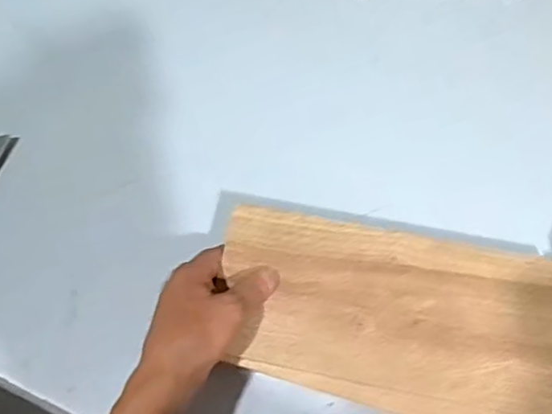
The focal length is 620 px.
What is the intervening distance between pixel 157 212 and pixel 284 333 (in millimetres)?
255

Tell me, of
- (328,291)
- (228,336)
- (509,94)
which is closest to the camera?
(228,336)

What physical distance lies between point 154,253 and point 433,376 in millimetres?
336

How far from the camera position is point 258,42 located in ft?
2.50

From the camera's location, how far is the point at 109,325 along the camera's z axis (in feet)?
2.09

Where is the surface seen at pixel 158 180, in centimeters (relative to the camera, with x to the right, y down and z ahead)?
(-13.2, -3.0, 71.2)

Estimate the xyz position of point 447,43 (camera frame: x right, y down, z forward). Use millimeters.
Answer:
(211, -200, 747)

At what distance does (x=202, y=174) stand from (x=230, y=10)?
0.20m

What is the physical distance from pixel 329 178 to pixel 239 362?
330mm

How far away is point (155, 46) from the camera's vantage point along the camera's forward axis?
0.73 m

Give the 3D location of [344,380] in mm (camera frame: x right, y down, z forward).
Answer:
(56, 140, 500)

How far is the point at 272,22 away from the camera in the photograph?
2.498ft

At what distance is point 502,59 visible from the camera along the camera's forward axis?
73.0cm

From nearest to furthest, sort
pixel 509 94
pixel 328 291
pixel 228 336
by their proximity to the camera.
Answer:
pixel 228 336 → pixel 328 291 → pixel 509 94

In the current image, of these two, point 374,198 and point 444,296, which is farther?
point 374,198

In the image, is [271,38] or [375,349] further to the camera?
[271,38]

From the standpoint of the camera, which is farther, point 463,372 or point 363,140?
point 363,140

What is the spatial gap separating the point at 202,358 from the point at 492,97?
498 mm

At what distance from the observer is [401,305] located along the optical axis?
1.664 feet

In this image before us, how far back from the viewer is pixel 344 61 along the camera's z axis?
77.3cm

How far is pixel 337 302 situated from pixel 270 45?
37.8 centimetres

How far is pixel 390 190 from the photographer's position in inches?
30.92

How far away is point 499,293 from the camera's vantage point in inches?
19.55
